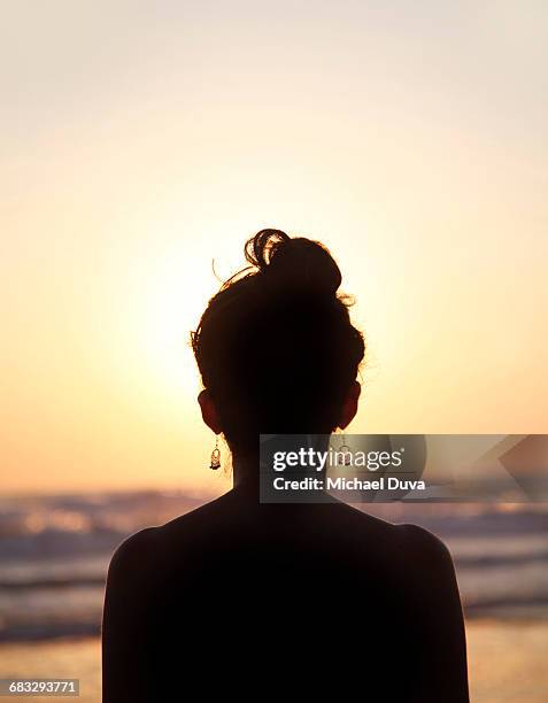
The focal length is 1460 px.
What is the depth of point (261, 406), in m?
1.564
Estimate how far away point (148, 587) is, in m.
1.575
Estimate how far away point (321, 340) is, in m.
1.569
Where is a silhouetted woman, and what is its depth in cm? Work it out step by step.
Position in the image: (279, 557)
Edges: (272, 230), (286, 698)
Span in the image = √((286 − 272)² + (698 − 230)²) = 468 px
Physical span ≈ 50.0 cm
Distance = focal length × physical span / span in the image = 1460 × 50.0 / 468 = 156.0 cm
